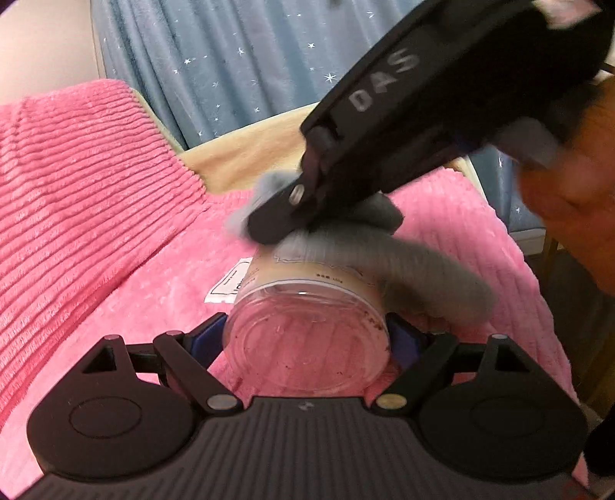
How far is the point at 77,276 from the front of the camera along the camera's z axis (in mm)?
312

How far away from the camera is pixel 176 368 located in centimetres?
7.2

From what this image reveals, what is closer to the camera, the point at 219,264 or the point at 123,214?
the point at 219,264

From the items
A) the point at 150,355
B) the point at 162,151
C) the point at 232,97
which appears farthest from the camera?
the point at 232,97

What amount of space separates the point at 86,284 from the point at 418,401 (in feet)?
1.48

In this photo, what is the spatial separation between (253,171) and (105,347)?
0.58 m

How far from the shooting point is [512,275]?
0.19 m

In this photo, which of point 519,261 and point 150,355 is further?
point 519,261

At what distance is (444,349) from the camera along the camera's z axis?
3.24 inches

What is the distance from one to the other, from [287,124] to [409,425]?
0.56m

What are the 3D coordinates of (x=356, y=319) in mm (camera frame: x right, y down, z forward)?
(17, 25, 106)

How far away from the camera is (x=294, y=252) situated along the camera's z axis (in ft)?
0.39

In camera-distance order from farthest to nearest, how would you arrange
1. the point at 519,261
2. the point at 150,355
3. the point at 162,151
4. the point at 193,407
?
the point at 162,151
the point at 519,261
the point at 150,355
the point at 193,407

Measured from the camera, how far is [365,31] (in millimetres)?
492

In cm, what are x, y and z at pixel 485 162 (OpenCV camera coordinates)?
(42.3, -22.5, 56.3)

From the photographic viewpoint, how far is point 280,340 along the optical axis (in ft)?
0.36

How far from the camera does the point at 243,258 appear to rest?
329mm

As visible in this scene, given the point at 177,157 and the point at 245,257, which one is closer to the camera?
the point at 245,257

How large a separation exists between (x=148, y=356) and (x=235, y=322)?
3.8cm

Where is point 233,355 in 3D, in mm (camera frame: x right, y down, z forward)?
(-35, 45, 115)

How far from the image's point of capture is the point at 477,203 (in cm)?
31.3

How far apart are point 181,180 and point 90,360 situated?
60.2 centimetres

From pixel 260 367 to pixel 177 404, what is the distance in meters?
0.06
